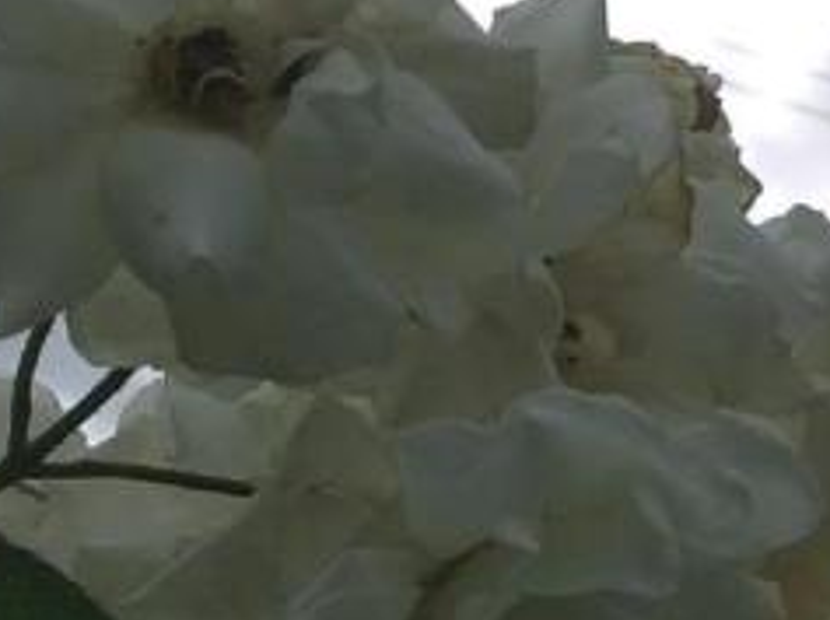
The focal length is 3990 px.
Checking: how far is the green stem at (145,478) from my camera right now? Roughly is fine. Approx. 42 centimeters.
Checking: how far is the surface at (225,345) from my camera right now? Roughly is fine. Approx. 39 centimeters.
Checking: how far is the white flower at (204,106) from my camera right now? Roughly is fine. Approx. 41 centimeters.
